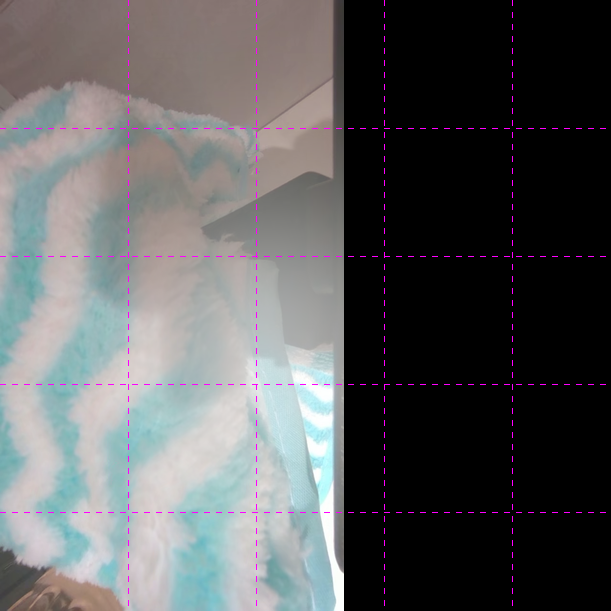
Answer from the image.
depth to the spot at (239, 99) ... 0.19m.
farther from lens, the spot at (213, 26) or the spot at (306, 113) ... The spot at (306, 113).
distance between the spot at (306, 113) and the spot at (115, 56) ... 0.16m.
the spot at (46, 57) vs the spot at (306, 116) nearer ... The spot at (46, 57).
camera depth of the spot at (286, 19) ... 0.16m.
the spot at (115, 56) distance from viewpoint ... 0.13m.
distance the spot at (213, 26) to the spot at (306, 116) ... 0.12m.
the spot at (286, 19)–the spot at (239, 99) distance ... 0.04m.
